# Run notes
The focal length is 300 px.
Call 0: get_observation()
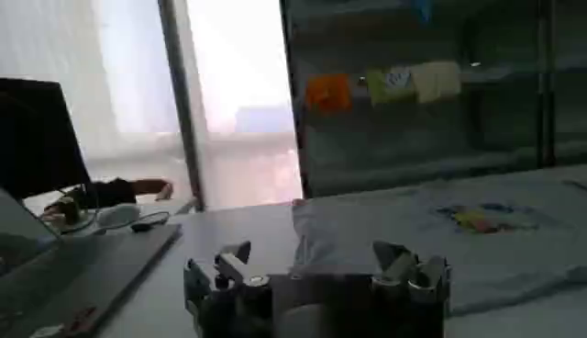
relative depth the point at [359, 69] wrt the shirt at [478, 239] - 1.2 m
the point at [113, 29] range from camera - 1.8 m
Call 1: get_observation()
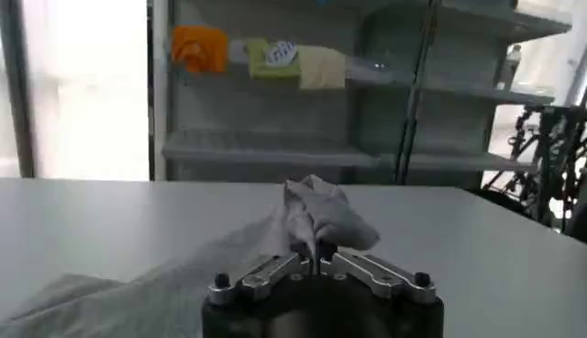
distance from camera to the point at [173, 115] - 1.4 m
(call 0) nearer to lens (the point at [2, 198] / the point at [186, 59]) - The point at [2, 198]
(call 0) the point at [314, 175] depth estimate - 1.4 m
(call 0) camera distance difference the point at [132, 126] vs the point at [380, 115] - 0.3 m
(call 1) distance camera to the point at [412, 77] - 1.2 m
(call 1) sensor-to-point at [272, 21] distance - 1.4 m
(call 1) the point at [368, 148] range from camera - 1.5 m
